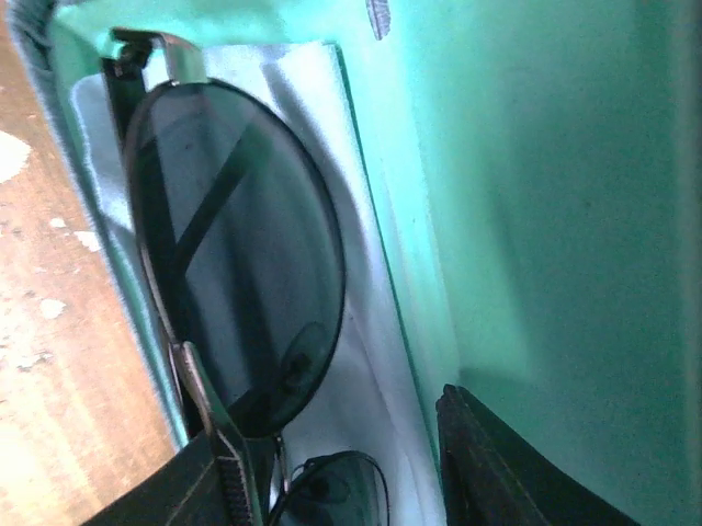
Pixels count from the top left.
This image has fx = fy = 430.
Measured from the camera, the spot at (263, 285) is nine centimetres away.
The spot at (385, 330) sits eleven centimetres from the camera.
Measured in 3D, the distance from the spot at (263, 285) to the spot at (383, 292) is three centimetres.
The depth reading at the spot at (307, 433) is eleven centimetres.
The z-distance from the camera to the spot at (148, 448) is eleven centimetres.
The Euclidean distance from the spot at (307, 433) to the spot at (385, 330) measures three centimetres.
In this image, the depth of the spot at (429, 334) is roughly ten centimetres.
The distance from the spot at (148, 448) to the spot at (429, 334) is eight centimetres.
